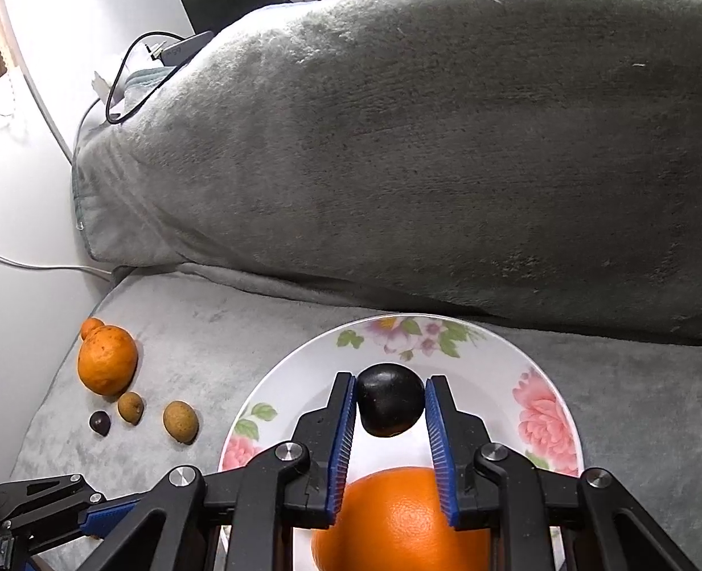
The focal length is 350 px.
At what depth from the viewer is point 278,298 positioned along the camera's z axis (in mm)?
296

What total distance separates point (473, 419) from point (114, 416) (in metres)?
0.33

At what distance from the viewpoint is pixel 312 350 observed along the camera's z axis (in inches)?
7.95

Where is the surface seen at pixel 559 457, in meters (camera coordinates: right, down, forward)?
(0.087, 0.073, 0.115)

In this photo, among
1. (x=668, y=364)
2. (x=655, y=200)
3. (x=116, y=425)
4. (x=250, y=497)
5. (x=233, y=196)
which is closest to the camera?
(x=250, y=497)

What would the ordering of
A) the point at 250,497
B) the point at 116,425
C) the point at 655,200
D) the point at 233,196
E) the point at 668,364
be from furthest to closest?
the point at 116,425, the point at 233,196, the point at 668,364, the point at 655,200, the point at 250,497

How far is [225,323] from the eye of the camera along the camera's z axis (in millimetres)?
293

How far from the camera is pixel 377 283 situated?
225 mm

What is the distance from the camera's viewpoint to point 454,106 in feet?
0.40

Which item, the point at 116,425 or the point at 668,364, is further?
the point at 116,425

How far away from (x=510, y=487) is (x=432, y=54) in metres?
0.14

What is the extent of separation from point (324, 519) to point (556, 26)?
6.40 inches

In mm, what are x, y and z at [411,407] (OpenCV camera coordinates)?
(20, 41, 113)

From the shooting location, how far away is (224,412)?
22.8cm

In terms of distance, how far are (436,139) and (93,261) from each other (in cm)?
51.1

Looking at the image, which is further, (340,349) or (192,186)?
(192,186)

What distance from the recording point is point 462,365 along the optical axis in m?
0.17

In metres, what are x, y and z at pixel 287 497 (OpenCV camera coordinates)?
(-0.015, 0.046, 0.066)

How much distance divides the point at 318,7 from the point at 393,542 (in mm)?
215

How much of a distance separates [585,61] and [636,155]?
0.04 m

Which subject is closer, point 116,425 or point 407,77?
point 407,77

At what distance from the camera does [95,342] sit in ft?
0.89

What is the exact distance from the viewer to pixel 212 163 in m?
0.20
